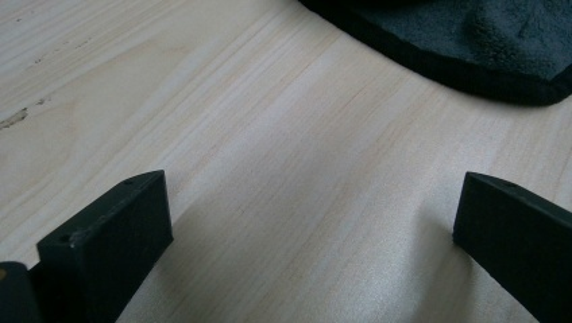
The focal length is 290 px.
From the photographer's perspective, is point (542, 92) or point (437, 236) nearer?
point (437, 236)

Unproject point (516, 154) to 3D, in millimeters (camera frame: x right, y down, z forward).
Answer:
(88, -3, 112)

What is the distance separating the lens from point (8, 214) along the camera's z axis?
0.100 metres

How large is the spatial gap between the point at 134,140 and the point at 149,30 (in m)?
0.063

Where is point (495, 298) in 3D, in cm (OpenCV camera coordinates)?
(6.4, 4.2, 8.9)

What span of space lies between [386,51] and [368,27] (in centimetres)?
1.4

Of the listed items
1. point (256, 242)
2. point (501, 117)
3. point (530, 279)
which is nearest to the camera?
point (530, 279)

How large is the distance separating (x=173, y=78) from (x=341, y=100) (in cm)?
7.4

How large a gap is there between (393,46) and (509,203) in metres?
0.090

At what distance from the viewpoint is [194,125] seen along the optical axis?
117 mm

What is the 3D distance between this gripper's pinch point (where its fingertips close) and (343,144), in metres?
0.019

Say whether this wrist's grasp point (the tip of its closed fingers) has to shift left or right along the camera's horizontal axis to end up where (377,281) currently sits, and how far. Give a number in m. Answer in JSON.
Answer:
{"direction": "right", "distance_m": 0.019}

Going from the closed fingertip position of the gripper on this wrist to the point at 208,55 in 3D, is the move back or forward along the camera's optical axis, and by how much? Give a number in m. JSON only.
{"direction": "forward", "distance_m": 0.021}

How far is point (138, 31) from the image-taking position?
0.141 m

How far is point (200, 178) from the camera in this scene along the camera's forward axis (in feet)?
0.352

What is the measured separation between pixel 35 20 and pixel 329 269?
180mm

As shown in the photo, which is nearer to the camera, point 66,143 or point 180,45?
point 66,143

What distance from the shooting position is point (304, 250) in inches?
3.77

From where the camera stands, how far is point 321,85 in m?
0.127

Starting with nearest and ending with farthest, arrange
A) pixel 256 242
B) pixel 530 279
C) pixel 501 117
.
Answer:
pixel 530 279, pixel 256 242, pixel 501 117

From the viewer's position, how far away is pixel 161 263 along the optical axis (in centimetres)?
9.4

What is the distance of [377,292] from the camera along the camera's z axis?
0.090 metres

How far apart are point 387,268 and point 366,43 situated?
0.101 meters

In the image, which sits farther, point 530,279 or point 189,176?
point 189,176

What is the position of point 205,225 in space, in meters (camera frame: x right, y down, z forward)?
(-0.027, 0.022, 0.100)

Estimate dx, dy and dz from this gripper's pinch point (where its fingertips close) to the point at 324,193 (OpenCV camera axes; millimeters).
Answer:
(4, 4, -9)

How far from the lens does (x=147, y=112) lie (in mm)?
120
